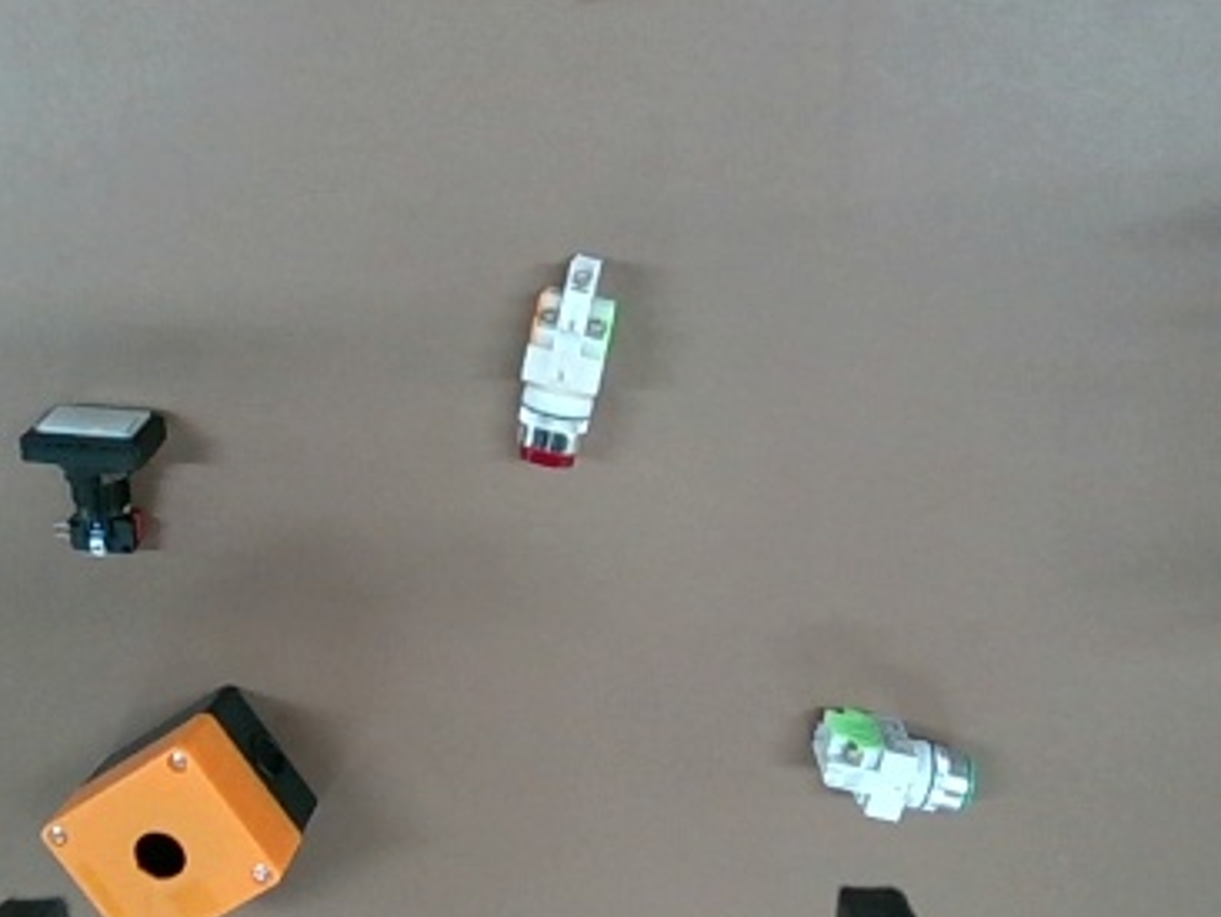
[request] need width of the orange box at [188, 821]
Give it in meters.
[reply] 0.095 meters.
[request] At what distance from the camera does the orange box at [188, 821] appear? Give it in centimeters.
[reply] 52.3 centimeters.
